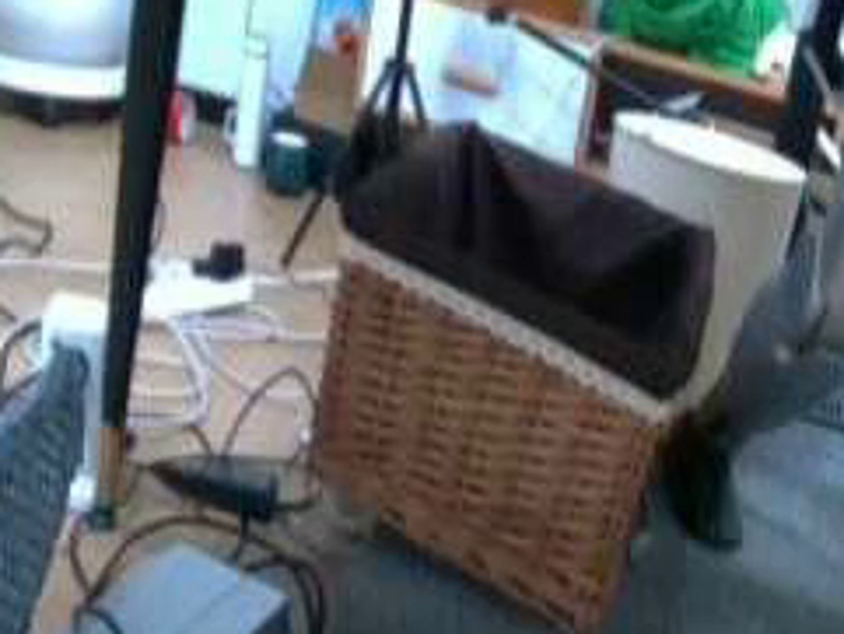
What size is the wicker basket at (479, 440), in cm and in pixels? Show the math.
Physical size ≈ 29.2 cm
Edges: (326, 358), (634, 524)
Size in the image = √((634 − 326)² + (524 − 358)²) = 350 px
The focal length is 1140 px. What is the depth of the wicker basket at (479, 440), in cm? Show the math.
Depth = focal length × physical size / size in the image = 1140 × 29.2 / 350 = 95.1 cm
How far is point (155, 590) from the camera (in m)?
1.04
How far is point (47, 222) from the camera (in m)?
1.94
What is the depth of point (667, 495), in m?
1.26
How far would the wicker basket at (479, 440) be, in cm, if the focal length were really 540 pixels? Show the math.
Depth = focal length × physical size / size in the image = 540 × 29.2 / 350 = 45.1 cm
